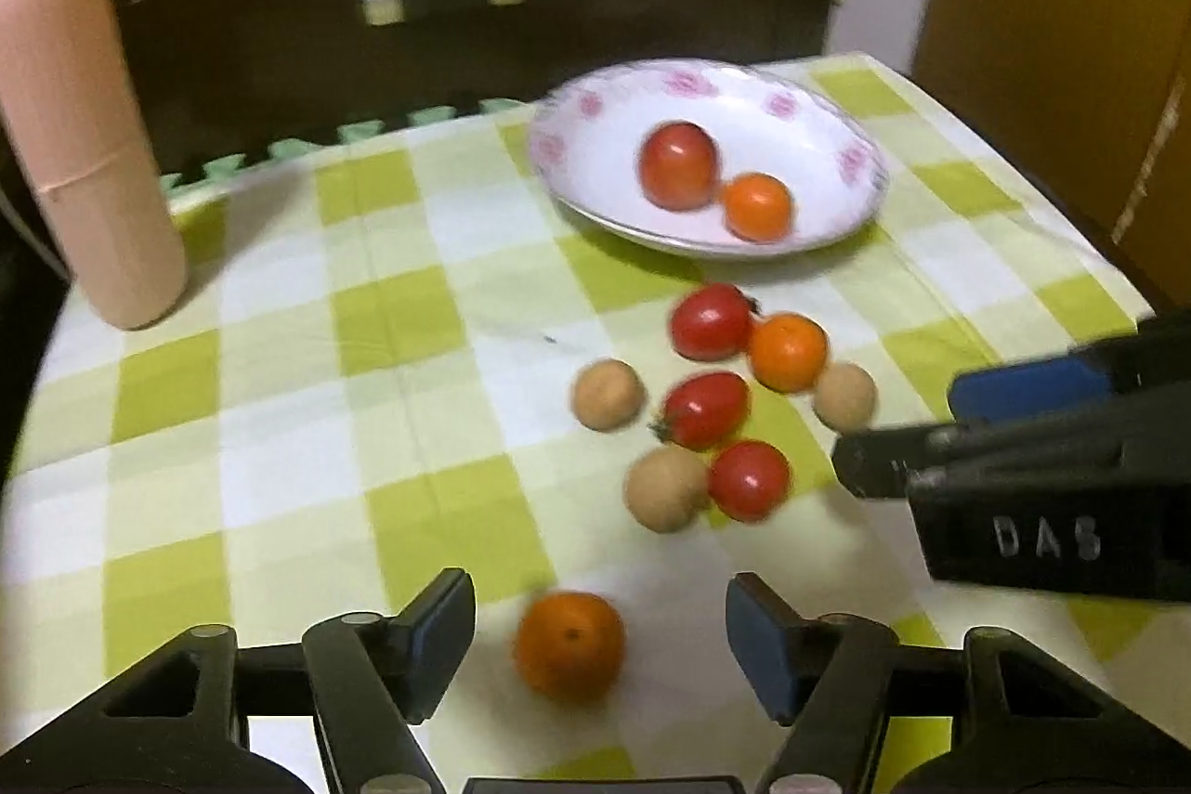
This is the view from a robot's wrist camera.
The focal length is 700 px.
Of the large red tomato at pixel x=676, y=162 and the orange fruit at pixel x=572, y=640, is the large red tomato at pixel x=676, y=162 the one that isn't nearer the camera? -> yes
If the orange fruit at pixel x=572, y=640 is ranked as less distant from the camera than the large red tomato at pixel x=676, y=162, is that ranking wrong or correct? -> correct
